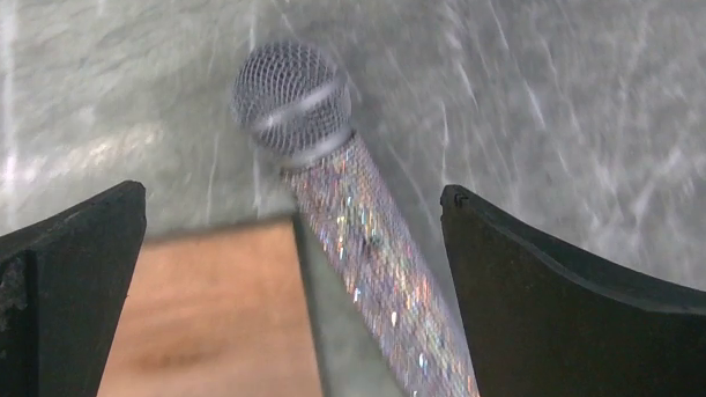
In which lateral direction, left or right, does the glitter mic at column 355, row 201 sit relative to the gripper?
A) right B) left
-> A)
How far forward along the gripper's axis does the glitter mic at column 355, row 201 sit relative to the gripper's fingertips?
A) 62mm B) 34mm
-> B)
